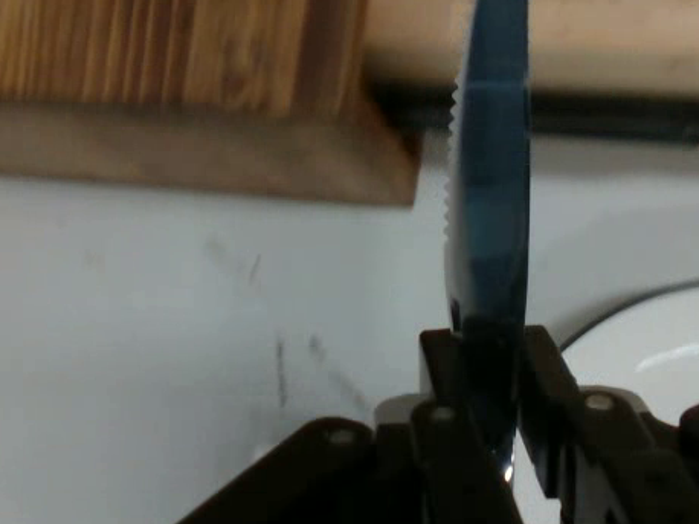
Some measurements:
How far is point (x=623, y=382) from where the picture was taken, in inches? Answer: 13.8
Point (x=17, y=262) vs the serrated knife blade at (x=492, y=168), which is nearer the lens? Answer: serrated knife blade at (x=492, y=168)
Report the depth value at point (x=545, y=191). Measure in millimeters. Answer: 386
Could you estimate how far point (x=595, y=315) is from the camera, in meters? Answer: 0.376
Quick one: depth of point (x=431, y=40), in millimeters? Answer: 277
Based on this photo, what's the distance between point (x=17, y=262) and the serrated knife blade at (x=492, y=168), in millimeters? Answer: 325
